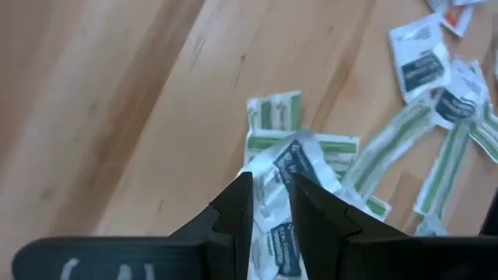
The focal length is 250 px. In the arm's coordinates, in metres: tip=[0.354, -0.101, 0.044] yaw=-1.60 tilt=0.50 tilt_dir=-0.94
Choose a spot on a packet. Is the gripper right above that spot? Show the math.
Packet: at (282, 175)
Spot straight below the gripper: (242, 172)
Error right in the image ≈ 0.021 m
Error up in the image ≈ -0.001 m
Image right, in the arm's axes = (cos(yaw), sin(yaw)) = (cos(-1.60), sin(-1.60)) = (-0.029, -1.000)
Image up, in the arm's axes = (-sin(yaw), cos(yaw)) = (1.000, -0.029)
Move = error right · image right + error up · image up = 0.021 · (-0.029, -1.000) + (-0.001) · (1.000, -0.029) = (-0.002, -0.021) m
Goal = tip + move = (0.354, -0.101) + (-0.002, -0.021) = (0.352, -0.122) m
Distance to move = √((-0.002)² + (-0.021)²) = 0.021 m
Lined up (within 0.02 m)? 0.021 ≥ 0.02, so no
